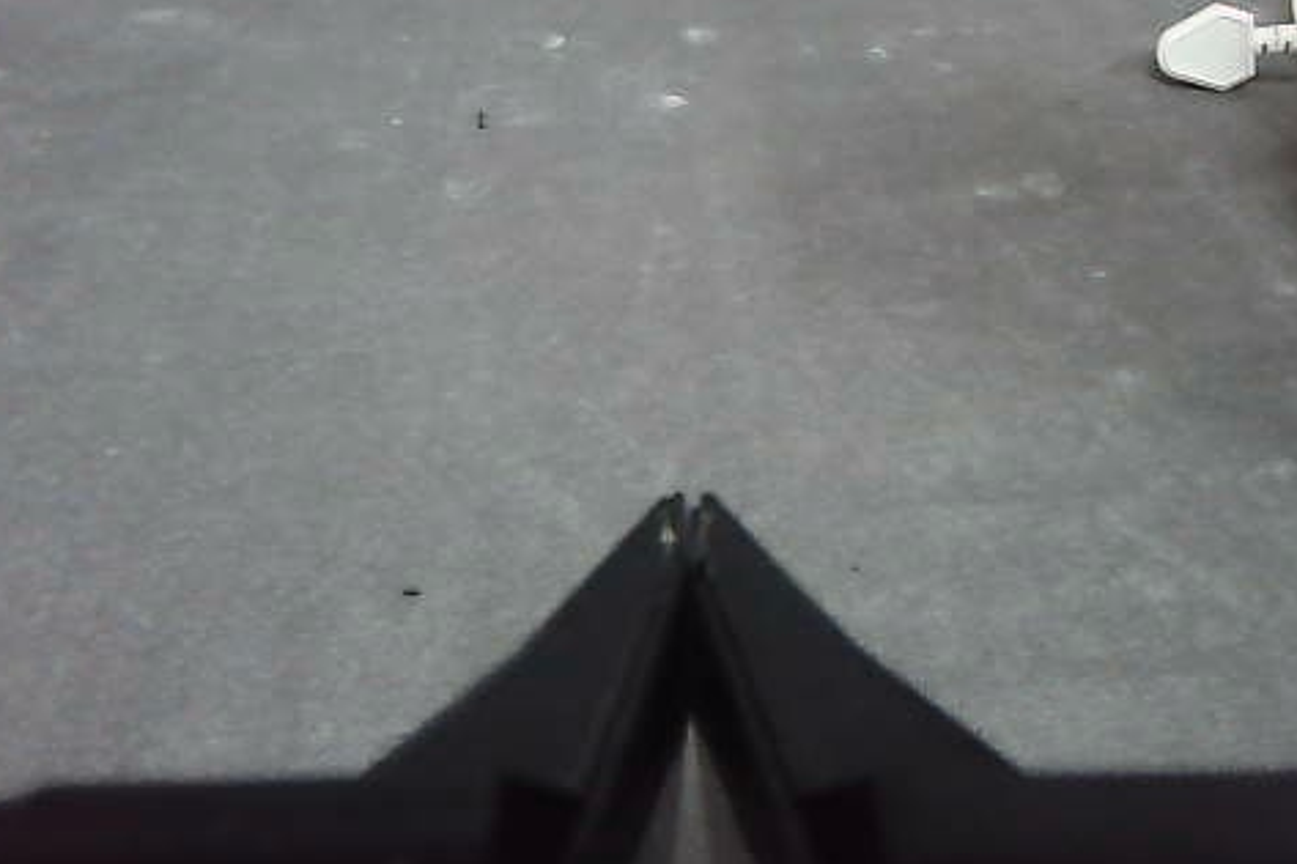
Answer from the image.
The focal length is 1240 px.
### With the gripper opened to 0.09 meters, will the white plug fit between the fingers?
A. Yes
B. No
A

